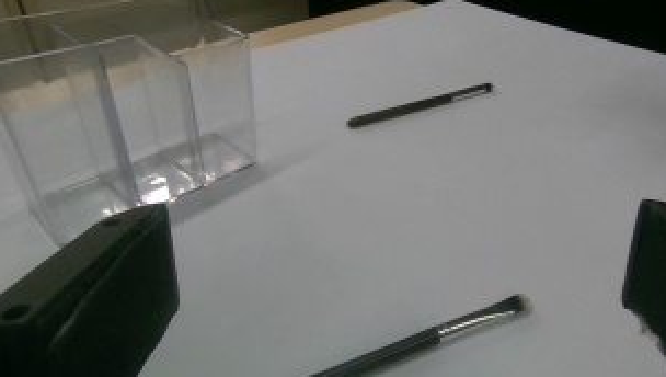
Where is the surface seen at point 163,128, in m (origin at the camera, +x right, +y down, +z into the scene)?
(-0.090, -0.032, 0.257)

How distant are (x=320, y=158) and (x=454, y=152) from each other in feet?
0.316

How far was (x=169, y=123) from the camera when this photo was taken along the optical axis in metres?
0.259

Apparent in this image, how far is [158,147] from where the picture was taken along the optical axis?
0.260m

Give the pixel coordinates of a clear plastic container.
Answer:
[108,108]

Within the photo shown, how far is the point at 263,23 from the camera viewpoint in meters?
1.831

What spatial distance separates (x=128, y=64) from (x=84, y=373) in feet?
0.645

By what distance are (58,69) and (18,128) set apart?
0.101ft

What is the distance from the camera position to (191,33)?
30.0 cm

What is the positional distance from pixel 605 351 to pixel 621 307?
0.031 meters

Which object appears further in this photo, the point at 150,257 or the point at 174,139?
the point at 174,139

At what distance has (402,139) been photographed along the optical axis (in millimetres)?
352

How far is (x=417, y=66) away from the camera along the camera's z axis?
46.6 cm

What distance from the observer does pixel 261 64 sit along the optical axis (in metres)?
0.463

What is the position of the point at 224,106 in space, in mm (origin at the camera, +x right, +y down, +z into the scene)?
(-63, -48, 280)

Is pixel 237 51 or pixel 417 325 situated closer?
pixel 417 325

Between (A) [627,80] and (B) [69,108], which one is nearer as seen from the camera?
(B) [69,108]

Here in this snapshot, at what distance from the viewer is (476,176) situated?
0.315 metres
